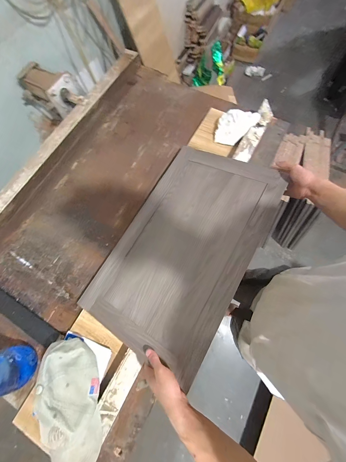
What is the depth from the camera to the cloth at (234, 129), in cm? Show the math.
Edges: (216, 143), (248, 111)
Physical size across the line of sight: about 17.6 cm
Size in the image = sqrt((248 - 216)^2 + (143 - 111)^2) = 45 px
Focal length: about 190 px
Depth = focal length * physical size / size in the image = 190 * 17.6 / 45 = 74.3 cm
